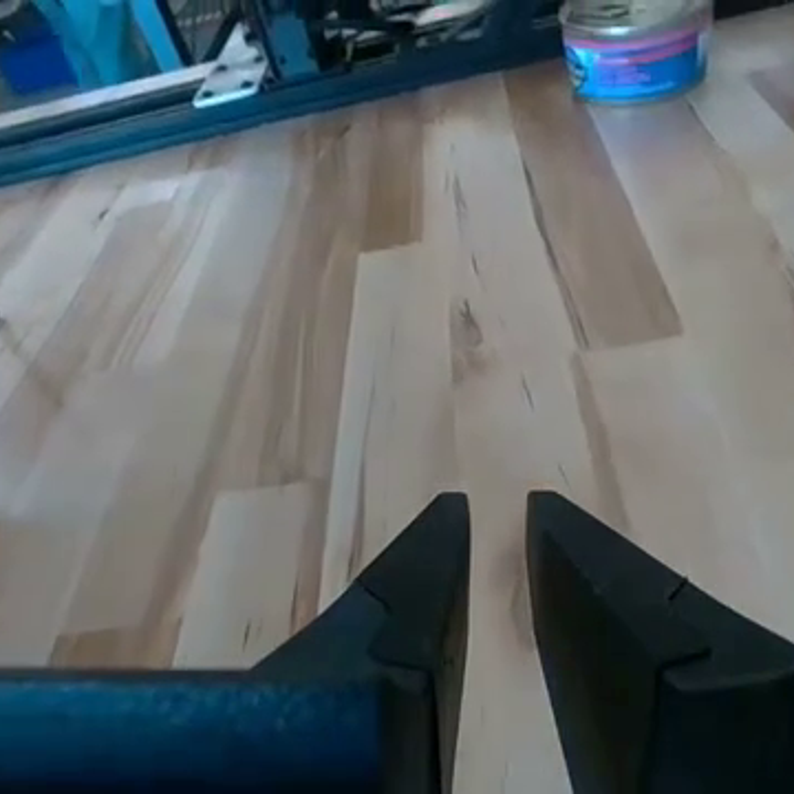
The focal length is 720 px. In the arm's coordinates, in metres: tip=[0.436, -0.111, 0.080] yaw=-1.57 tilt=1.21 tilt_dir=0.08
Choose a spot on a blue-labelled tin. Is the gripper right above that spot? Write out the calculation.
Blue-labelled tin: at (634, 40)
Spot straight below the gripper: (564, 765)
Error right in the image ≈ 0.090 m
Error up in the image ≈ 0.352 m
Image right, in the arm's axes = (cos(yaw), sin(yaw)) = (cos(-1.57), sin(-1.57)) = (0.001, -1.000)
Image up, in the arm's axes = (-sin(yaw), cos(yaw)) = (1.000, 0.001)
Move = error right × image right + error up × image up = 0.090 × (0.001, -1.000) + 0.352 × (1.000, 0.001) = (0.352, -0.090) m
New position = tip + move = (0.436, -0.111) + (0.352, -0.090) = (0.788, -0.201) m
Distance to move = √(0.352² + (-0.090)²) = 0.363 m
Lined up (within 0.02 m)? 0.363 ≥ 0.02, so no
